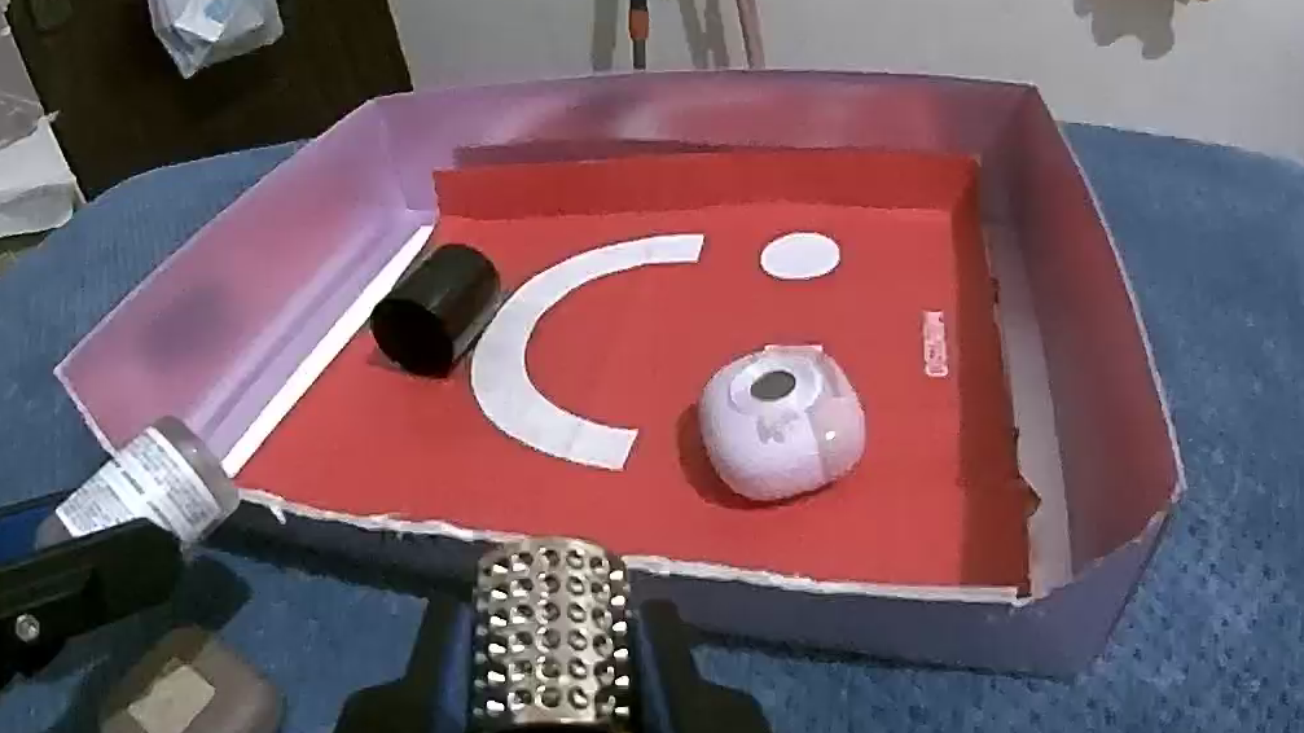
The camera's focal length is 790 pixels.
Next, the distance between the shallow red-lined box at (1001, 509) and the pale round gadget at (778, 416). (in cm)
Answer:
6.9cm
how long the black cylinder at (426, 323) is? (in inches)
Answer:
2.1in
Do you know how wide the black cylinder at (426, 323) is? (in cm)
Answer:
3.5cm
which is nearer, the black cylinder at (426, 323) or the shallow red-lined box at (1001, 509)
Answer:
the shallow red-lined box
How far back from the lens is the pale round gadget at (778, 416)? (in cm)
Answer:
20.9cm
